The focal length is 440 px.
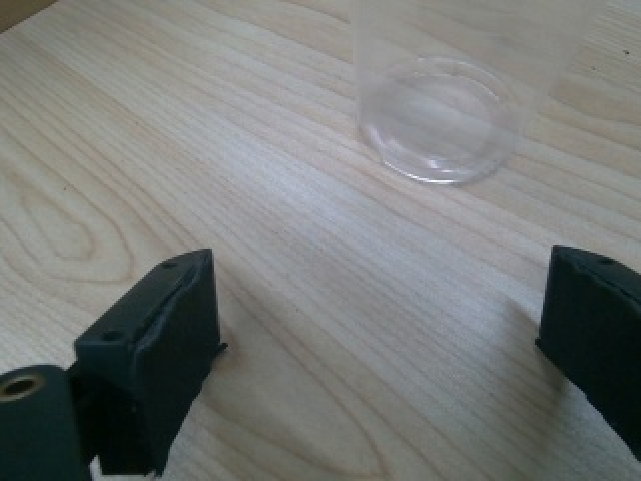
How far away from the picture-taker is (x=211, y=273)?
85 millimetres

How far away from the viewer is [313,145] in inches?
5.16

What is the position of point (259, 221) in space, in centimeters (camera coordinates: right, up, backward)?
(-1.6, 0.5, -11.8)

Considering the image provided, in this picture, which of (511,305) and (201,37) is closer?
(511,305)

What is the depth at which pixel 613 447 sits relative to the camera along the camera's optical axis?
87 millimetres

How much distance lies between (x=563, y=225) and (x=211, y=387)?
3.85 inches

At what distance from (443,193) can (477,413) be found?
0.058 meters

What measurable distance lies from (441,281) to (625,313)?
47 millimetres

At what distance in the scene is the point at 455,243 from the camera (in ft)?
0.368

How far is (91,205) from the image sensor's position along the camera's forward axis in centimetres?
12.4

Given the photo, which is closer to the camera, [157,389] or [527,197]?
[157,389]

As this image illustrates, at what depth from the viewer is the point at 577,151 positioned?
125 mm

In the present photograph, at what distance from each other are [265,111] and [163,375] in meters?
0.096

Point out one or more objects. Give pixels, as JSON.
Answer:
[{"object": "cup", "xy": [437, 111]}]

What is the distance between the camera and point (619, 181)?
0.391 ft

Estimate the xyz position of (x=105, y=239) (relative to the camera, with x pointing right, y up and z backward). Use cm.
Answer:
(-5.7, 0.0, -11.8)

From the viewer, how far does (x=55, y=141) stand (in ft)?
0.448
